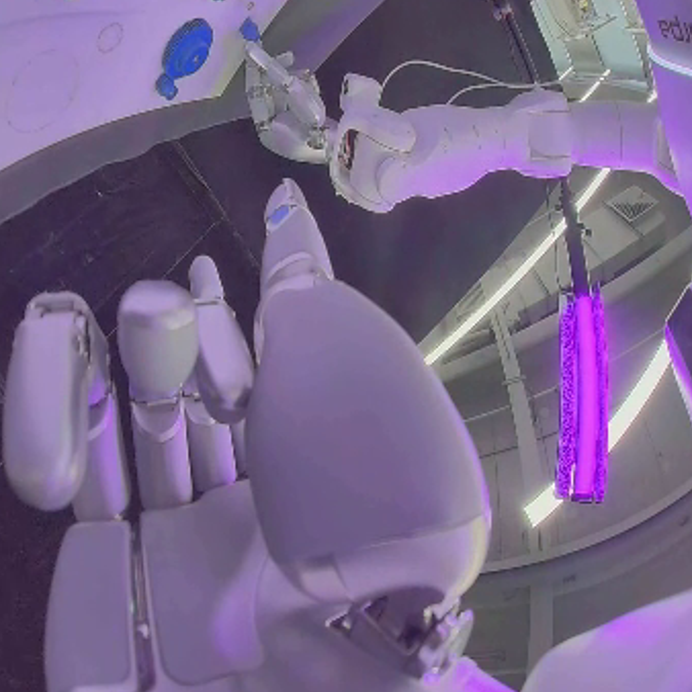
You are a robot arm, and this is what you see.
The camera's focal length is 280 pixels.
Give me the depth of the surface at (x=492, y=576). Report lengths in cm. 134.3
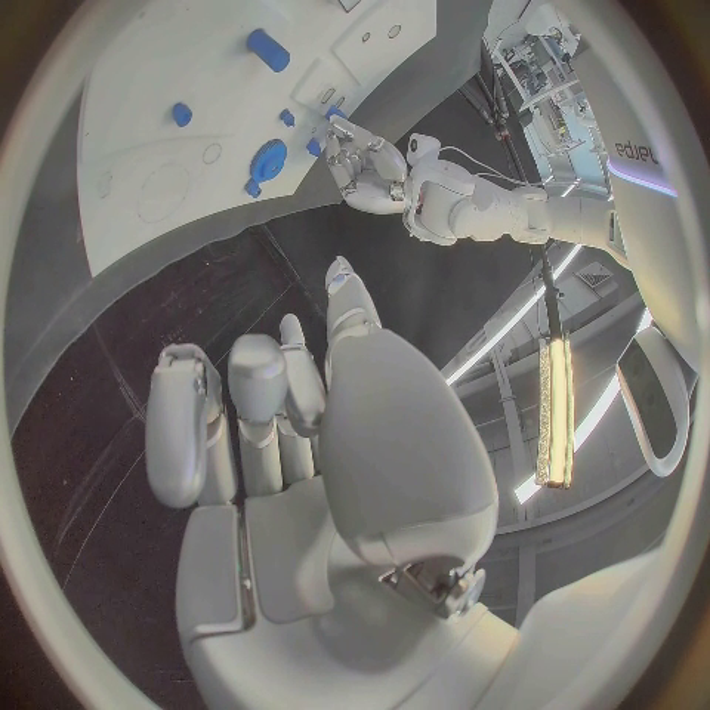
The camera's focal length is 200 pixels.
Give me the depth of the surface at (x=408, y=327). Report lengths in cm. 118.9
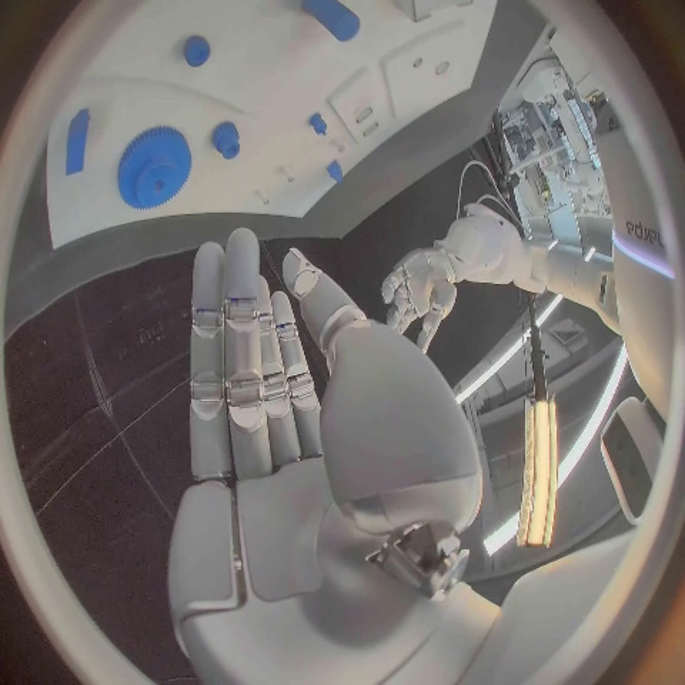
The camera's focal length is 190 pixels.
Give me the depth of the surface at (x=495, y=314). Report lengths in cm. 107.4
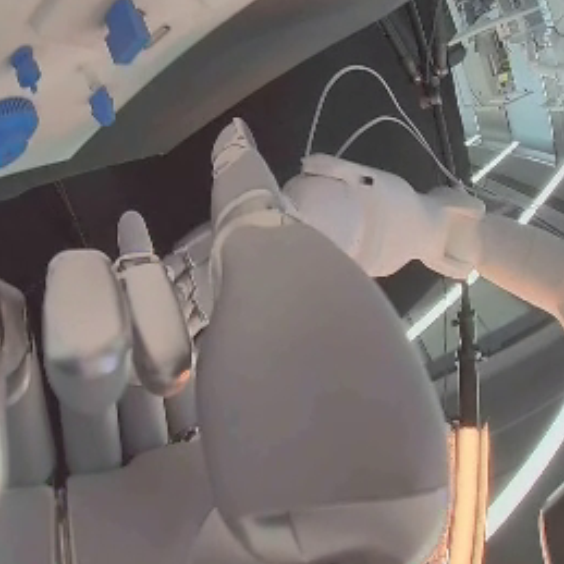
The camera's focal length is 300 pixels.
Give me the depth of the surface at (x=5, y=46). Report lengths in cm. 8.2
